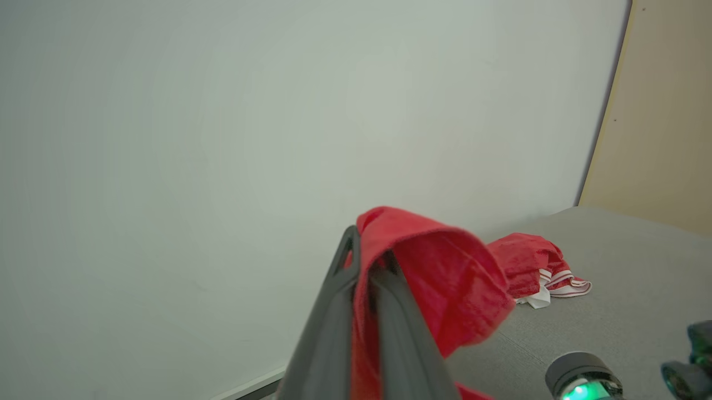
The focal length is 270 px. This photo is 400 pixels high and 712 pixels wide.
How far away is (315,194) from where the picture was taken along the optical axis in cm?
60.5

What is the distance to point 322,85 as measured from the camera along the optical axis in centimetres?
54.3

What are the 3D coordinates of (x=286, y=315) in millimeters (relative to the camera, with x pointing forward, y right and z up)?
(654, -170, -251)

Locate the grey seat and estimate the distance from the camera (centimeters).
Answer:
(623, 278), 58.4 centimeters

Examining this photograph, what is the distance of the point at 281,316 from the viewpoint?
0.647 metres

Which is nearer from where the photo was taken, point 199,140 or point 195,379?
point 199,140

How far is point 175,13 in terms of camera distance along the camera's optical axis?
386mm

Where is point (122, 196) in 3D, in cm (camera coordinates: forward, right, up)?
(41.7, -37.1, 2.5)

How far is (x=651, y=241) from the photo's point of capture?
0.751 meters

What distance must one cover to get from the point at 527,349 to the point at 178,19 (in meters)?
0.778

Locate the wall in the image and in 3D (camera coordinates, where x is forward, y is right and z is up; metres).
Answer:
(222, 139), at (0.473, -0.236, 0.129)

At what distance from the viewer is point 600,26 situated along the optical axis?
1.108m

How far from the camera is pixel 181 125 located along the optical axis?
1.426ft

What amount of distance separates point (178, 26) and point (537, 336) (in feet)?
2.553

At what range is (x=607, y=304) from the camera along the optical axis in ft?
1.672

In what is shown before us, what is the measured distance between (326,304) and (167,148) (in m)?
0.488

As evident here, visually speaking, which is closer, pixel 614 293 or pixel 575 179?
pixel 614 293

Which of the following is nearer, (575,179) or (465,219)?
(465,219)

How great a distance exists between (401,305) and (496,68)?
3.170ft
